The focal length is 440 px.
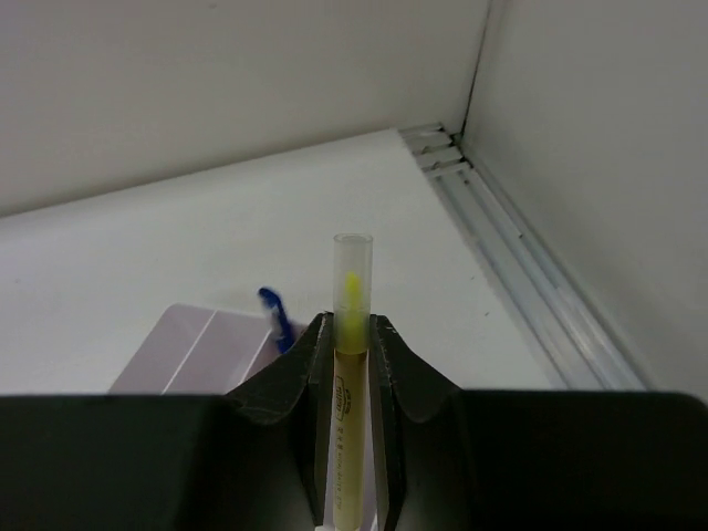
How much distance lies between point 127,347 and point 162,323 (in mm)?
90

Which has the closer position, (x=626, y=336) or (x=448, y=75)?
(x=626, y=336)

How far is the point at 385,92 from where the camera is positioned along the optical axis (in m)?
0.508

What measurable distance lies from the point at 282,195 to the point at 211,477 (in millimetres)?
460

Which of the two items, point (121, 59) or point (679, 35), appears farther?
point (121, 59)

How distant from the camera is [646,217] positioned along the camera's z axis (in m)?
0.365

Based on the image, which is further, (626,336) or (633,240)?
(626,336)

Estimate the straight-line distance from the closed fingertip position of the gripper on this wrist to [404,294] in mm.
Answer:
271

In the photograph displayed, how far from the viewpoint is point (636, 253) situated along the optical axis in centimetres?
38.5

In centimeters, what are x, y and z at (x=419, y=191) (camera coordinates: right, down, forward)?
(7.8, -8.0, 48.9)

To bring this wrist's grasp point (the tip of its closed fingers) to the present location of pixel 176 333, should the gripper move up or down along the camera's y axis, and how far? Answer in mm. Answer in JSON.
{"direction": "down", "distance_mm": 31}

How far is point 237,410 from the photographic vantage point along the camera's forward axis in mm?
40

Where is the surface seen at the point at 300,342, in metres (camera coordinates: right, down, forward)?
(-0.013, 0.021, 0.115)

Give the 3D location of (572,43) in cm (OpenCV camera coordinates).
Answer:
(20.0, -19.7, 38.7)

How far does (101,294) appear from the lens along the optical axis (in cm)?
41.1

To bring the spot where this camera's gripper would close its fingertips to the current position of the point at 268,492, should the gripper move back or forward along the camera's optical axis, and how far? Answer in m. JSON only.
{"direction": "back", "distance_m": 0.094}

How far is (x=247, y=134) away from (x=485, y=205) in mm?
283

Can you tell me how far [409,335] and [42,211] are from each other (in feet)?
1.349

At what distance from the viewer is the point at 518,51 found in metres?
0.453

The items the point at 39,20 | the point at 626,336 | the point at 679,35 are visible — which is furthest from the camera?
the point at 626,336

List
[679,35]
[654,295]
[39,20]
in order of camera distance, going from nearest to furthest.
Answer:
[679,35]
[39,20]
[654,295]

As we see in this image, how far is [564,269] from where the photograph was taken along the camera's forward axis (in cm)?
45.8

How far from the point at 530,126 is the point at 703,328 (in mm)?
250

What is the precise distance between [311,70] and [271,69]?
0.138 feet

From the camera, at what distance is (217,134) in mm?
476

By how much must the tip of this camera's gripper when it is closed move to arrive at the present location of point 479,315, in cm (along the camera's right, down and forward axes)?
(12.0, 2.8, 25.5)

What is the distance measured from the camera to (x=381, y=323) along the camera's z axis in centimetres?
13.2
